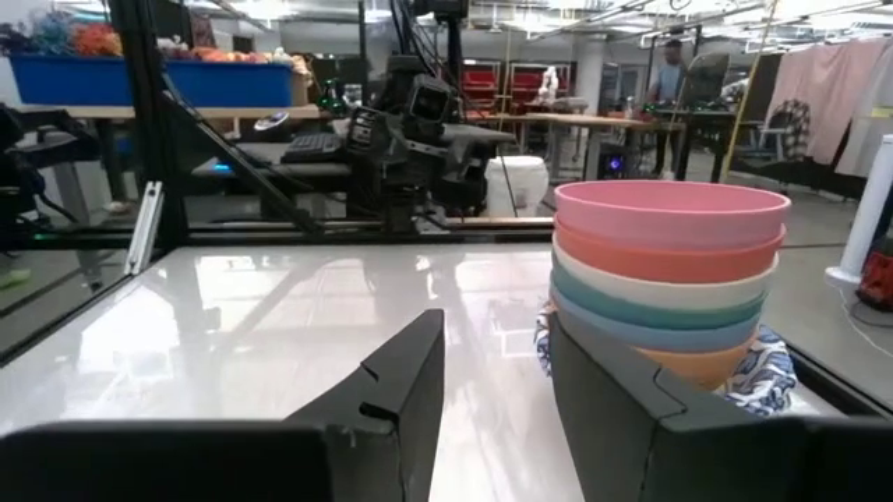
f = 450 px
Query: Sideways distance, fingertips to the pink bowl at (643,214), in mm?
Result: Right by 97 mm.
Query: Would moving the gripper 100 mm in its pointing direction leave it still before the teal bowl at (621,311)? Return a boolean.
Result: True
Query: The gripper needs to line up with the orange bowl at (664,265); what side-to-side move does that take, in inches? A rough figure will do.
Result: Right by 4 in.
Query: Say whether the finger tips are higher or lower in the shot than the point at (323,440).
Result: Higher.
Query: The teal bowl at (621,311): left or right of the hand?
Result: Right.
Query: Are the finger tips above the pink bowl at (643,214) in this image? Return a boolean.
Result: False.
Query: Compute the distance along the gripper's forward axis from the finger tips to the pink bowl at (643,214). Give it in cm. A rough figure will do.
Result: Around 15 cm.
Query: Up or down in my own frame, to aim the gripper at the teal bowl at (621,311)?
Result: Down.
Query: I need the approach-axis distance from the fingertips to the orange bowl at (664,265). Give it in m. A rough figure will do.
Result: Around 0.14 m.
